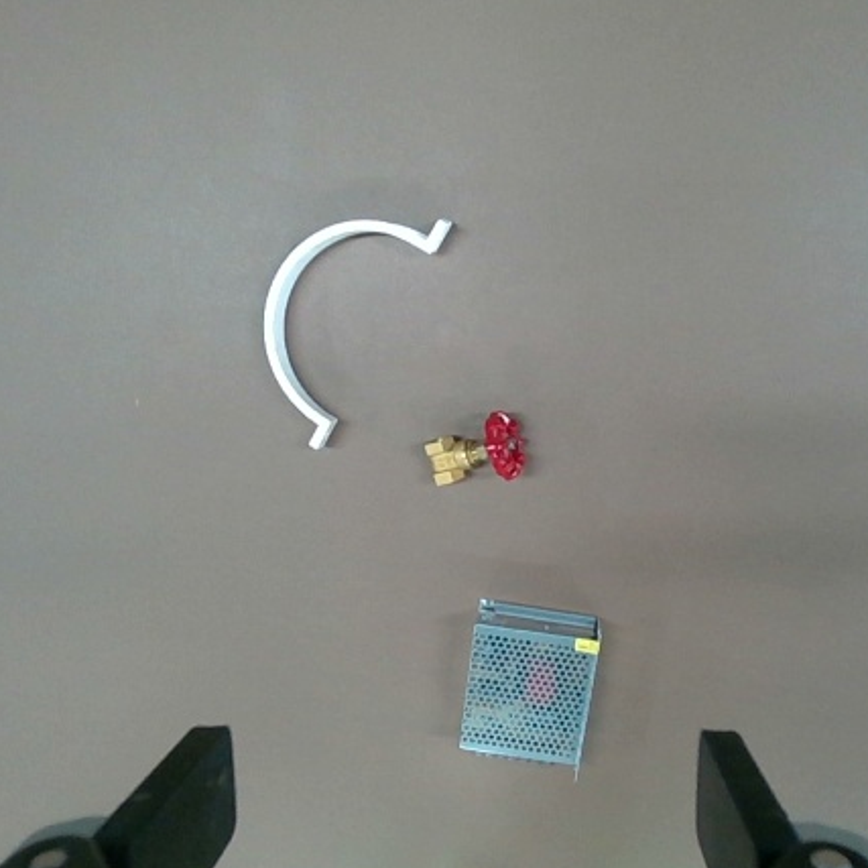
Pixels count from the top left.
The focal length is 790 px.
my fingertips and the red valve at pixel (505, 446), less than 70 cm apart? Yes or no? Yes
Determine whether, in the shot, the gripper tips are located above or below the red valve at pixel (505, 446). Below
